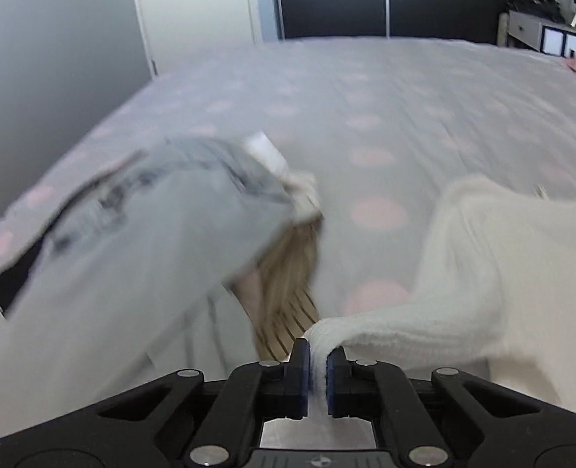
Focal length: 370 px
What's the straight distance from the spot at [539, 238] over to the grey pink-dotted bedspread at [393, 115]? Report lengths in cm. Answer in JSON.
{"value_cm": 42}
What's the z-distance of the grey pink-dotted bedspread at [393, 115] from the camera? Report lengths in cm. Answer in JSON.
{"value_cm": 72}
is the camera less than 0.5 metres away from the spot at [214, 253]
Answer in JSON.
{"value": true}
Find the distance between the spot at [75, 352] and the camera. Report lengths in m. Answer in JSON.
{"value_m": 0.26}
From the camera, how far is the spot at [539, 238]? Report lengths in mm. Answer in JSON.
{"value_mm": 403}
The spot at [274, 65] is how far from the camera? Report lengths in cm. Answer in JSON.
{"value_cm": 110}
